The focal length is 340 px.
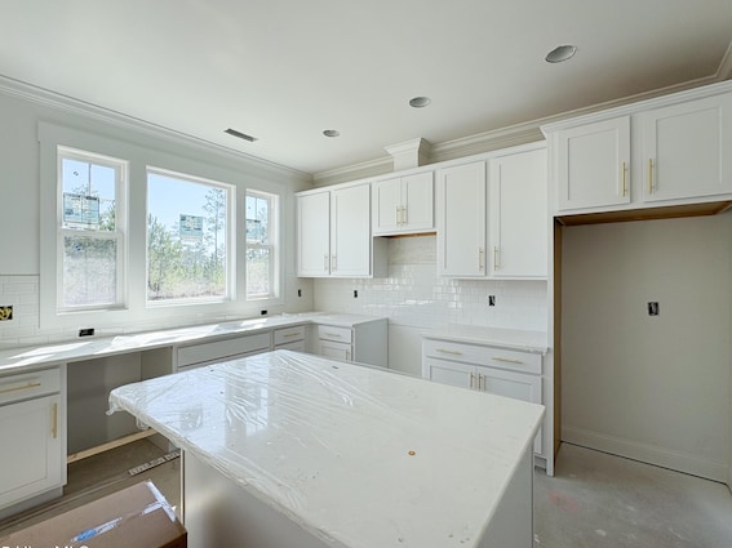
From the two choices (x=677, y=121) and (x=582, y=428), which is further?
(x=582, y=428)

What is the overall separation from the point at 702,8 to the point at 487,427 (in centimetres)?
232

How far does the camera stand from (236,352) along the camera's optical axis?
315cm

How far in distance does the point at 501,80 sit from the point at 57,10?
259cm

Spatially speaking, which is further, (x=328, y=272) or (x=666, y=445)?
(x=328, y=272)

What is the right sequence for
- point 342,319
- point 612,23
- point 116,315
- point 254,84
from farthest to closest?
1. point 342,319
2. point 116,315
3. point 254,84
4. point 612,23

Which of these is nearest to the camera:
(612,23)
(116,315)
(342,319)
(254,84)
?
(612,23)

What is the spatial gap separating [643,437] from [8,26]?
4900mm

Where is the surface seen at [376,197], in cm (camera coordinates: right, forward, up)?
(11, 368, 82)

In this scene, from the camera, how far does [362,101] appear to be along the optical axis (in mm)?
2655

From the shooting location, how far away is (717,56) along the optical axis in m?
2.05

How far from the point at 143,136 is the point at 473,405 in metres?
3.49

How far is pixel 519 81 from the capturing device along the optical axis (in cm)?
236

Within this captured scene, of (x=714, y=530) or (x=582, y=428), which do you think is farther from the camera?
(x=582, y=428)

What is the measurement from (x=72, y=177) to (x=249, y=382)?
2448 mm

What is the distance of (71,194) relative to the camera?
9.13ft

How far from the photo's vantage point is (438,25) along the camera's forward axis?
1.84 metres

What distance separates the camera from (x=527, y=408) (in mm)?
1428

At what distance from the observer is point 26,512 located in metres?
2.11

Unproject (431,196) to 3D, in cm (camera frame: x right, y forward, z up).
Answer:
(63, 324, 74)

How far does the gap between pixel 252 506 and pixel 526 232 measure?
99.0 inches

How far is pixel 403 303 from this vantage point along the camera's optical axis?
3.84 metres

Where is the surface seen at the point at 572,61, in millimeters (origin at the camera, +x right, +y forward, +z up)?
(1303, 2127, 1344)
